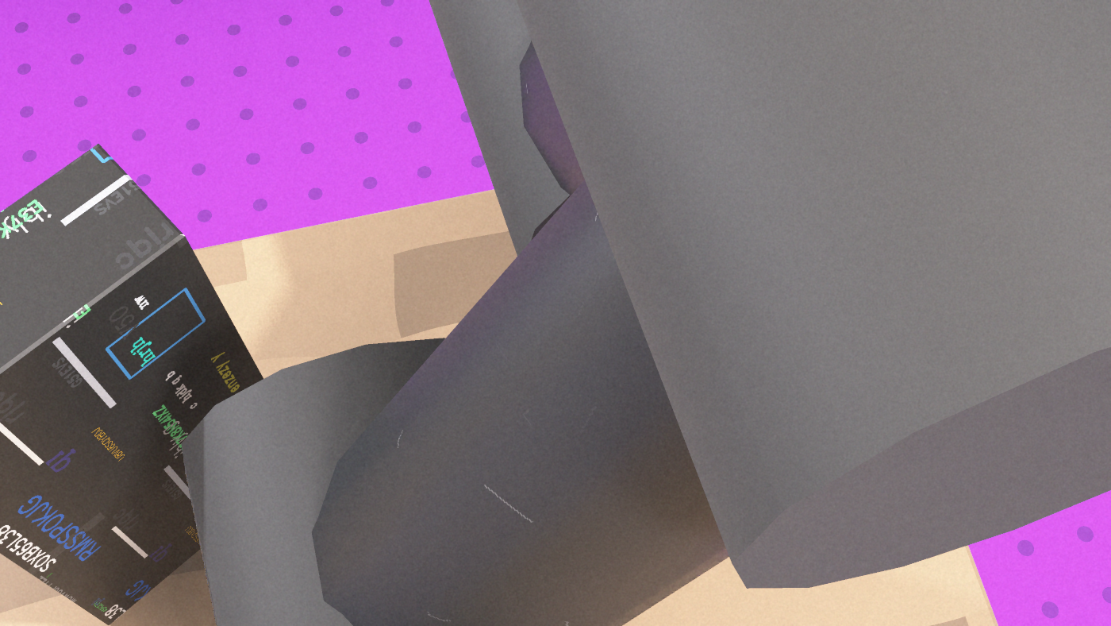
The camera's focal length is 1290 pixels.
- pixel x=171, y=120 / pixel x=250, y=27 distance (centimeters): 14
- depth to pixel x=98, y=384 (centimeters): 34
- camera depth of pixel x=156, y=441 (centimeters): 38
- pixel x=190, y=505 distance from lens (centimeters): 43
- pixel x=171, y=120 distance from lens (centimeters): 135
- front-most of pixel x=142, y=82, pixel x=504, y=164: pixel x=504, y=164
